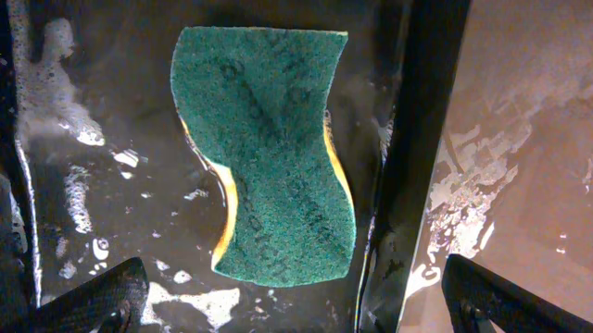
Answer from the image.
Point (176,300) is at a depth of 170 mm.
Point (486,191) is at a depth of 183 mm.
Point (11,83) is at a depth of 132 mm.
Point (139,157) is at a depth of 149 mm.
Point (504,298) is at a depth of 68 mm.
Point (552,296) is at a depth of 211 mm.
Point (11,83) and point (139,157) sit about 60 mm from each other.
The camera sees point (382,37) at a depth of 149 mm.
